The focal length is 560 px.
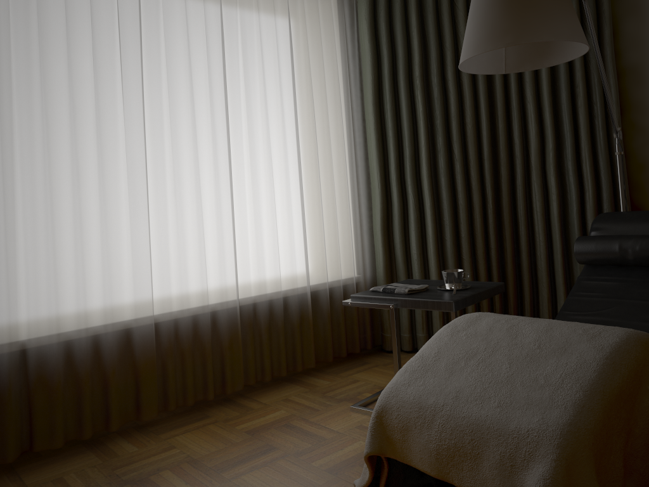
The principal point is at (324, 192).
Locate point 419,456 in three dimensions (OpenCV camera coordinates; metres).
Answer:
(0.26, 0.72, 1.54)

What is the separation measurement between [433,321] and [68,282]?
2042 mm

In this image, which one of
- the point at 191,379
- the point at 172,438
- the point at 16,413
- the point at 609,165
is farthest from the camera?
the point at 609,165

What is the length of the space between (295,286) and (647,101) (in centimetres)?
240

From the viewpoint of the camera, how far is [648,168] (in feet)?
11.2

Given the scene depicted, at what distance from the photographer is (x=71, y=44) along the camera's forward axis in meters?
2.38

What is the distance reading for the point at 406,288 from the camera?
2.43 meters

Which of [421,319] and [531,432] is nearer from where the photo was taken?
[531,432]

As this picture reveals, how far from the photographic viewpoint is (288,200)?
307 centimetres

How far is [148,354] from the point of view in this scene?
8.19ft

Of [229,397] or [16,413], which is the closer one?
[16,413]

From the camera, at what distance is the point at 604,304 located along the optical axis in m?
2.35

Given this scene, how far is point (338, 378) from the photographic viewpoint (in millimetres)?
3007

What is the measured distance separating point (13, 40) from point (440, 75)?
2.28 meters

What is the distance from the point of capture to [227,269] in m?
2.81

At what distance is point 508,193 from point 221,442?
217 centimetres

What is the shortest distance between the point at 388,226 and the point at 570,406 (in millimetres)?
2146

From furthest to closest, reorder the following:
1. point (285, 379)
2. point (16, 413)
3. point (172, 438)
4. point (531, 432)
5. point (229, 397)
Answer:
point (285, 379), point (229, 397), point (172, 438), point (16, 413), point (531, 432)

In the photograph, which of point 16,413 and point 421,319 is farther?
point 421,319

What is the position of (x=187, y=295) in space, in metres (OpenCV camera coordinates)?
(-0.65, 0.48, 2.65)

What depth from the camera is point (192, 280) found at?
106 inches

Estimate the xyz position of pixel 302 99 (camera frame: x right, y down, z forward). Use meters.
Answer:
(-0.13, -0.54, 3.22)

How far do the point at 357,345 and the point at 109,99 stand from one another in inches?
76.8
